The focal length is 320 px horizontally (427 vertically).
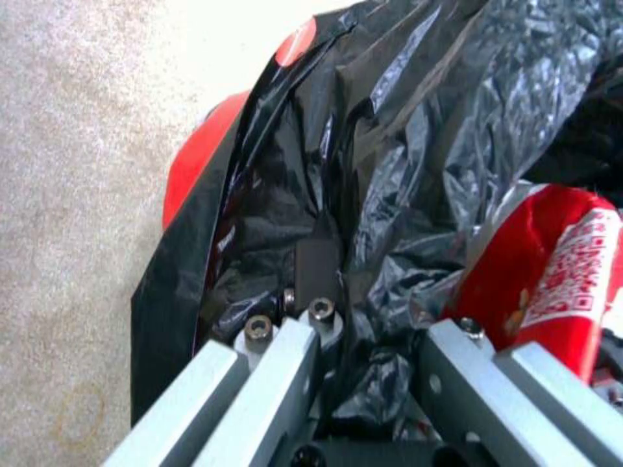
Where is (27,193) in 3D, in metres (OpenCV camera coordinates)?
(-0.303, -0.032, 0.336)

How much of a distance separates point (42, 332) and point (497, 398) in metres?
0.405

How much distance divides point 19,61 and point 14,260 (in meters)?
0.175

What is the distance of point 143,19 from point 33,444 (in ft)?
1.412

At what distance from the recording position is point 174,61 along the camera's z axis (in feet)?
1.614

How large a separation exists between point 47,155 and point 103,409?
0.222 m

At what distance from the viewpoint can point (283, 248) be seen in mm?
128

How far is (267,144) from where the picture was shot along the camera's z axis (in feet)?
0.467

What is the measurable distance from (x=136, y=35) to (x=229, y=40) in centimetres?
16.5

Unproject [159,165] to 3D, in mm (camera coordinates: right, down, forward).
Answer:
(-210, -70, 439)

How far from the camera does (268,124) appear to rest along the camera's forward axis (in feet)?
0.471

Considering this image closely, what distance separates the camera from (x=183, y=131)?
18.64 inches

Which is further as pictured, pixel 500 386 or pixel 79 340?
pixel 79 340

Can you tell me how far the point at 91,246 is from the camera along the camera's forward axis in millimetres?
364

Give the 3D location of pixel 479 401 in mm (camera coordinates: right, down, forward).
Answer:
(38, 28, 70)

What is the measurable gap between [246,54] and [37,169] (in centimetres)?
37.0

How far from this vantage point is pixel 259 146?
0.470 feet

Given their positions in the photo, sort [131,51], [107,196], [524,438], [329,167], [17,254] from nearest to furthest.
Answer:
[524,438], [329,167], [17,254], [107,196], [131,51]

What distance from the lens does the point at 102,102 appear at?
0.408 metres

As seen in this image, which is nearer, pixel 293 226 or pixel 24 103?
pixel 293 226

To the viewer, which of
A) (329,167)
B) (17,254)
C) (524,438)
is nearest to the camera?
(524,438)

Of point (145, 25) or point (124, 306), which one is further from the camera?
point (145, 25)

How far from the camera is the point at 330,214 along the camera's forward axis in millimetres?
123
